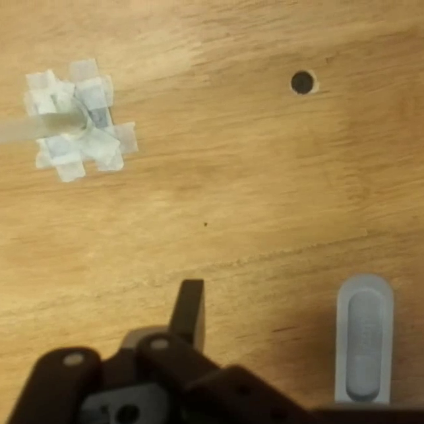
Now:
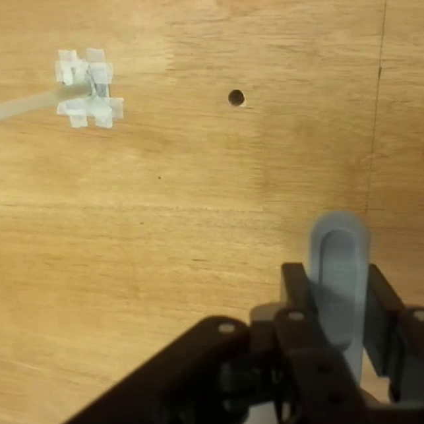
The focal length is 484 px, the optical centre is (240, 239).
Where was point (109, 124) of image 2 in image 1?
[119, 164]
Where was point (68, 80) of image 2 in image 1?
[48, 115]
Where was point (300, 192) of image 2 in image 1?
[417, 194]
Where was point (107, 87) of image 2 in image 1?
[107, 111]
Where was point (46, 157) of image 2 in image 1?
[29, 235]
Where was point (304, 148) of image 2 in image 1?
[414, 129]
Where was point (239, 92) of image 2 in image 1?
[305, 73]
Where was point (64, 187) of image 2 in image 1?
[63, 273]
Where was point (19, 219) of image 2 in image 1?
[0, 336]
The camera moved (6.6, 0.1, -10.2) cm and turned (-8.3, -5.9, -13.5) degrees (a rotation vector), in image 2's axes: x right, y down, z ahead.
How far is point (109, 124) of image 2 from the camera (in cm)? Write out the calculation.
Same point in image 1: (119, 164)
Lens distortion: small
With the camera's turn undone = (119, 164) rotated by (8.3, 5.9, 13.5) degrees = (196, 71)
Parallax in x = 196 - 109 = 87 px
Pixels from centre = 196 - 240 = -44 px
Depth = (focal length * move right - pixels from centre * move ahead) / parallax = (484 * 6.6 - (-44) * (-10.2)) / 87 = (3194.4 - 448.8) / 87 = 2745.6 / 87 = 31.6 cm
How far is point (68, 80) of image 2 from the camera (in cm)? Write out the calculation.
Same point in image 1: (48, 115)
Lens distortion: small
With the camera's turn undone = (48, 115) rotated by (8.3, 5.9, 13.5) degrees = (137, 5)
Parallax in y = 5 - 80 = -75 px
Pixels from centre = 5 - 239 = -234 px
Depth = (focal length * move down - pixels from centre * move ahead) / parallax = (484 * 0.1 - (-234) * (-10.2)) / (-75) = (48.4 - 2386.8) / (-75) = -2338.4 / (-75) = 31.2 cm
